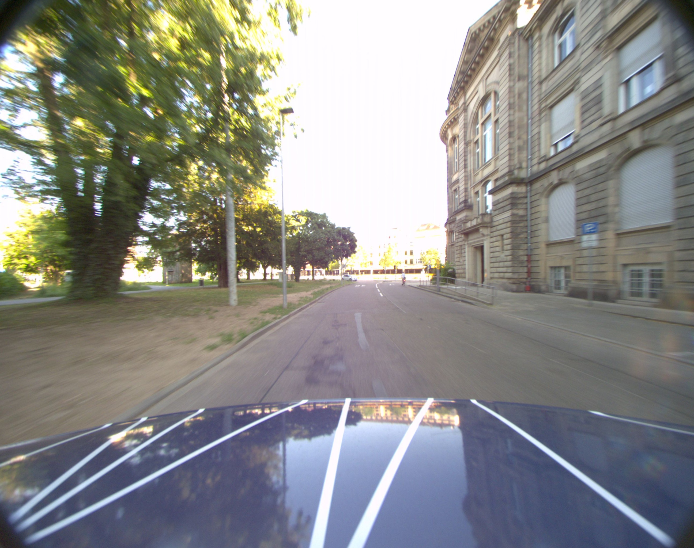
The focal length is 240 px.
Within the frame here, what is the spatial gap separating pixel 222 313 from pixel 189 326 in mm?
2172

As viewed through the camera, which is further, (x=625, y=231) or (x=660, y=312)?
(x=625, y=231)

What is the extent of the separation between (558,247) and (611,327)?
23.4 ft

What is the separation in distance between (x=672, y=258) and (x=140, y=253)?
20.5 m

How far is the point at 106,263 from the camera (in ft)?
29.5

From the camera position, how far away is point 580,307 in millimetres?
10179

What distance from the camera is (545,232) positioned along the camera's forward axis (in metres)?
13.5

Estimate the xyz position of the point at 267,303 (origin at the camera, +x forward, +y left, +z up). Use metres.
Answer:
(13.13, 4.38, -1.44)

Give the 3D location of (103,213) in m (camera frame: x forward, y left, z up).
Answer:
(8.59, 8.63, 2.22)

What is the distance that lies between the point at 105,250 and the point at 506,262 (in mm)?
19598

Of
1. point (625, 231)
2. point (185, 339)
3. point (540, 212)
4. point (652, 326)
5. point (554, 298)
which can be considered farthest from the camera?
point (540, 212)

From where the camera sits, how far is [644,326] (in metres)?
7.17

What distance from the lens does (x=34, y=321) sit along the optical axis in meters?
6.85

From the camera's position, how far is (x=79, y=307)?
843 cm

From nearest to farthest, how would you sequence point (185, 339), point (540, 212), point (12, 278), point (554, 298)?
point (185, 339)
point (554, 298)
point (540, 212)
point (12, 278)

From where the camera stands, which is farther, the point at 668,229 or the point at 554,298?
the point at 554,298

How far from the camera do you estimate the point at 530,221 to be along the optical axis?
14275 mm

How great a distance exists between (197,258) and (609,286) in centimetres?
2766

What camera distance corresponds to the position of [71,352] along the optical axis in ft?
16.1

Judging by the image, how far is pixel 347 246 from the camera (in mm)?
33340

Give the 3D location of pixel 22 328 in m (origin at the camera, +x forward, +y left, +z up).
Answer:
(6.19, 8.28, -1.32)

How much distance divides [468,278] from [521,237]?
19.0ft

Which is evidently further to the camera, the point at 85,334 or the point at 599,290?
the point at 599,290
